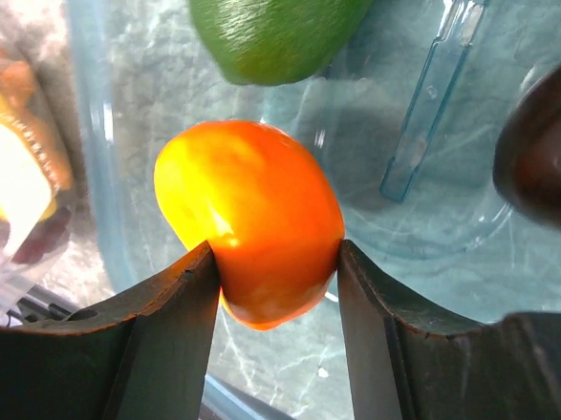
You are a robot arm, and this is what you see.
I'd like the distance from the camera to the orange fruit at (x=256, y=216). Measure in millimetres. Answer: 119 millimeters
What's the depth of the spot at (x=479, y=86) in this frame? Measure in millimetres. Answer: 148 millimeters
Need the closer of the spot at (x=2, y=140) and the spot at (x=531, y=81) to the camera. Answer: the spot at (x=531, y=81)
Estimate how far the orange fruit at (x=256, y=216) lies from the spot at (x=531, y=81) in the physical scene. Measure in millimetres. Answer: 117 millimeters
